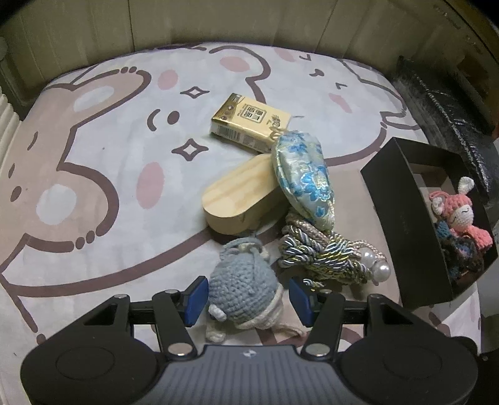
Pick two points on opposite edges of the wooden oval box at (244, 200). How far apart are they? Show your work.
Actual span ~ 5.6 cm
Edges: (229, 172), (260, 227)
Span in pixels = sqrt((260 - 229)**2 + (227 - 172)**2) = 63 px
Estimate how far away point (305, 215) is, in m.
0.168
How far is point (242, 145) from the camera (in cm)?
24.2
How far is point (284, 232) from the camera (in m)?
0.183
